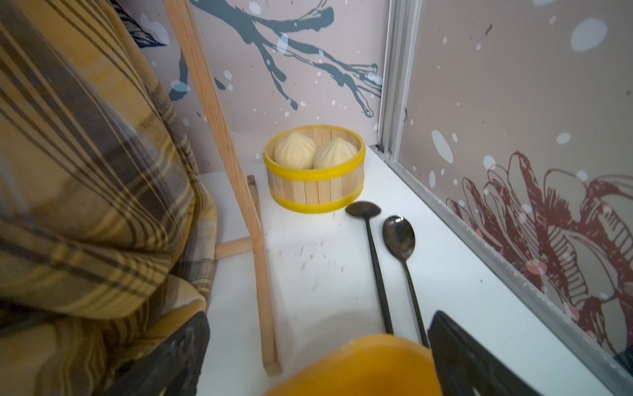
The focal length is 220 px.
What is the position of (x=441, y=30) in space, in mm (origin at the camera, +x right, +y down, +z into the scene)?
(191, -237, 340)

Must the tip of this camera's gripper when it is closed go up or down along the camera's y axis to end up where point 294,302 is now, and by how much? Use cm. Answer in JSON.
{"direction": "down", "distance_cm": 5.0}

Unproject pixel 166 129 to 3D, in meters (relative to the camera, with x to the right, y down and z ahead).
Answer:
(-0.154, -0.063, 0.226)

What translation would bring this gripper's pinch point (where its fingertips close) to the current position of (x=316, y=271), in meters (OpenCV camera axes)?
(-0.002, 0.029, 0.154)

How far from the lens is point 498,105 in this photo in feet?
0.91

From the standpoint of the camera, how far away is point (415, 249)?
0.870 feet

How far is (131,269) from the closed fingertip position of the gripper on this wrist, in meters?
0.12

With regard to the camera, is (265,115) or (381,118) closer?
(265,115)

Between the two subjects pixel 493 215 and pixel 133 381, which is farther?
pixel 493 215

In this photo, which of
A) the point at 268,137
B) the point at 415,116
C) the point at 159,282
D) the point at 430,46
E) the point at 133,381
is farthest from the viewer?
the point at 268,137

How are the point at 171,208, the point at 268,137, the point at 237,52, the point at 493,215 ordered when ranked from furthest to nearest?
the point at 268,137
the point at 237,52
the point at 493,215
the point at 171,208

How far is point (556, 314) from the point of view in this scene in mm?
247

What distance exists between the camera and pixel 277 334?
20.0 centimetres

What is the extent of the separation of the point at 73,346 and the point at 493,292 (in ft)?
1.10

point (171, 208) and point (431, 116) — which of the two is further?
point (431, 116)

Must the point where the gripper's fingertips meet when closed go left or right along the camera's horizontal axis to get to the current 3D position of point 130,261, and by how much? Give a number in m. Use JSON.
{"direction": "left", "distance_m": 0.118}

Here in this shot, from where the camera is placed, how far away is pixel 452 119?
1.154 ft

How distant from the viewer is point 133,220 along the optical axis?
0.14m

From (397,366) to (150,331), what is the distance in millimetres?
198

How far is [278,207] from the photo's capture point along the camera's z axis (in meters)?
0.34

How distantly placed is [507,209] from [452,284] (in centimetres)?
14.3

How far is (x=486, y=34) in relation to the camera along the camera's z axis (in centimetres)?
27.6

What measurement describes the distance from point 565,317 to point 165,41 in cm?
65.6

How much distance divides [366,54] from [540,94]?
12.39 inches

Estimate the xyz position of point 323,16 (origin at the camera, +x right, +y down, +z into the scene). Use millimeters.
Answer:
(10, -308, 408)

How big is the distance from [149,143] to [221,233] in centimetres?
15.5

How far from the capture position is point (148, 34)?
1.187 ft
